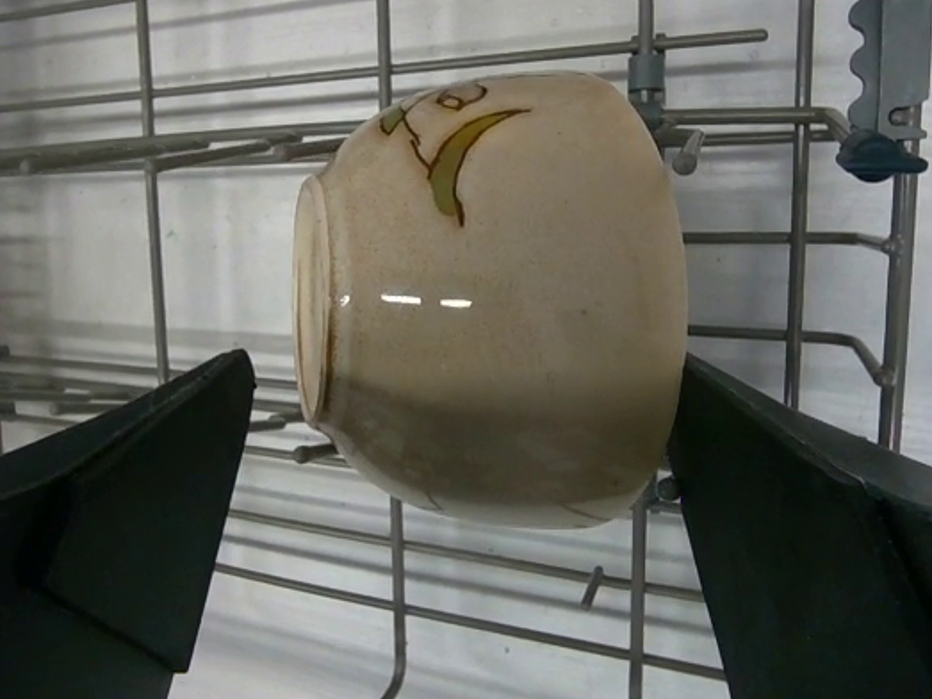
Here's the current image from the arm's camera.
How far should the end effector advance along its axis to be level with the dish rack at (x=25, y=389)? 3.8 inches
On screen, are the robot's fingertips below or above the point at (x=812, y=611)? above
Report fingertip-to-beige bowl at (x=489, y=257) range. 1.5 inches
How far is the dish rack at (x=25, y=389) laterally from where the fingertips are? left: 8.3 inches
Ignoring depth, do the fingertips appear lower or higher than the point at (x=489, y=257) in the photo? lower
